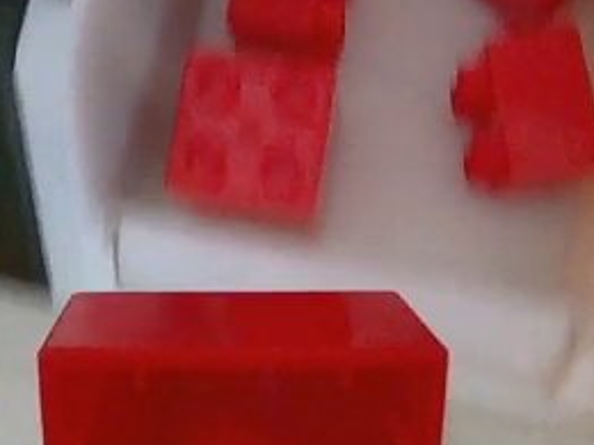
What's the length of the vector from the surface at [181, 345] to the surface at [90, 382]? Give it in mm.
Approx. 7 mm
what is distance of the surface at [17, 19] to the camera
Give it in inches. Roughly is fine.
Approx. 6 in
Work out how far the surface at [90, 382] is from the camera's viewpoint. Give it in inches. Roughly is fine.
Approx. 2 in
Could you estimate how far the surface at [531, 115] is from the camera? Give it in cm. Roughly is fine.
Approx. 19 cm
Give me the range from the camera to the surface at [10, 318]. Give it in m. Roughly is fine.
Approx. 0.23 m
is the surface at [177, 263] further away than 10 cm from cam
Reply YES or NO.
YES
